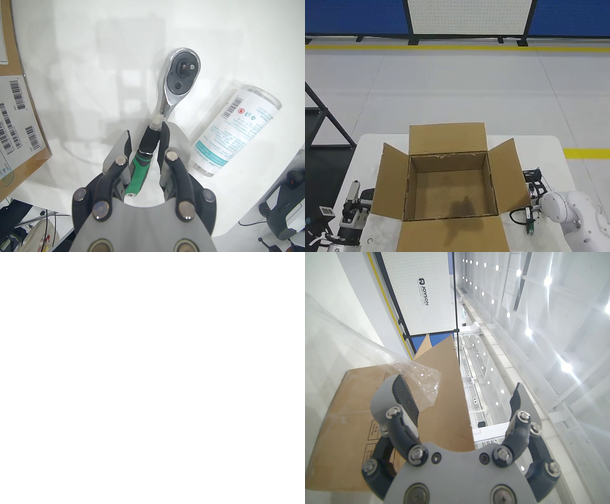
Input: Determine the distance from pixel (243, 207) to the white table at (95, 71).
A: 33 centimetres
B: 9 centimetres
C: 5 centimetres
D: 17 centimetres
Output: A
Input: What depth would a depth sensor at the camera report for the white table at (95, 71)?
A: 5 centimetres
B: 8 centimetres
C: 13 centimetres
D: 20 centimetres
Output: C
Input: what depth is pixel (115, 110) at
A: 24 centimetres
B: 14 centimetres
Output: B
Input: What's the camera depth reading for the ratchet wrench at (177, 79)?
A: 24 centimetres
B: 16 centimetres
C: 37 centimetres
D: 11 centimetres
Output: D
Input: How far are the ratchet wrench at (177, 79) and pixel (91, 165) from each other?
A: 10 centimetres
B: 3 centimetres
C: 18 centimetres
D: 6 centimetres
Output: C
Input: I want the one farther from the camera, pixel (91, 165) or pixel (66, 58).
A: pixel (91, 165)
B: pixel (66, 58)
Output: A
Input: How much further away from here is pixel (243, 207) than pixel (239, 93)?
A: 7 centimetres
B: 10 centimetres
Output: B
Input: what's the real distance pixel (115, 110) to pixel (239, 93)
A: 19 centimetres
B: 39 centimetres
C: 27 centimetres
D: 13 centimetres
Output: D
